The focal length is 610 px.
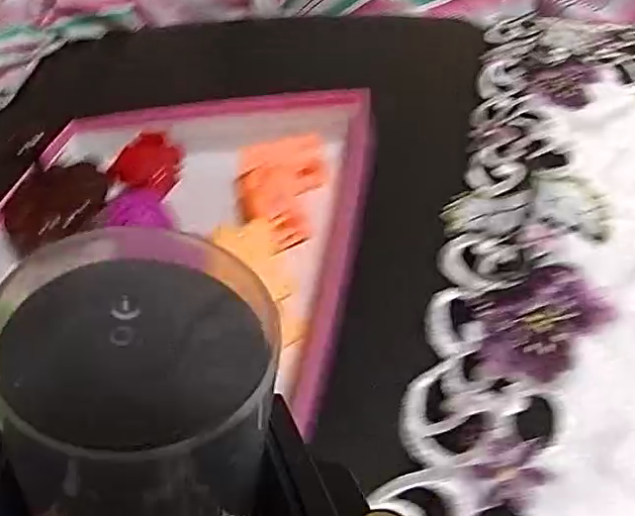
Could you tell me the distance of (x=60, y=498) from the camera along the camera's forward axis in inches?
2.86

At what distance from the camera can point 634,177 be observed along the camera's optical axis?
0.28 m

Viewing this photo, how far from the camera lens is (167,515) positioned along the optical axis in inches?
3.02

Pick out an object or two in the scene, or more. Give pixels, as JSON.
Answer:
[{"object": "clear lid", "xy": [133, 397]}, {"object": "pink-rimmed tray", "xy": [346, 251]}]

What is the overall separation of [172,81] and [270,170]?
0.676 ft

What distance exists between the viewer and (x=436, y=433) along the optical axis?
0.20 meters

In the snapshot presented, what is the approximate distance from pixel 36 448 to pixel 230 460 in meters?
0.03

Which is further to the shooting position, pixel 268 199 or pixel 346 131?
pixel 346 131

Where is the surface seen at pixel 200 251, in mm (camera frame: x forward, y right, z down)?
(89, -17, -1)

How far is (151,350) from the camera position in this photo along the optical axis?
7.6 cm

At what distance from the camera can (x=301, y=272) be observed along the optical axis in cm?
26.2

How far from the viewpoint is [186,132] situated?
33.8 cm

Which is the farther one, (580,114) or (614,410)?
(580,114)

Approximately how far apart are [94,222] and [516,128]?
0.769 feet

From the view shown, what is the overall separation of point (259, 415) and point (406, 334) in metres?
0.17

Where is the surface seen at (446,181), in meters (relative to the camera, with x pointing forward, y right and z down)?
(0.305, 0.067, -0.038)

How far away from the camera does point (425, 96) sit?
0.37m

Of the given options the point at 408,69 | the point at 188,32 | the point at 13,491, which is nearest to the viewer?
the point at 13,491
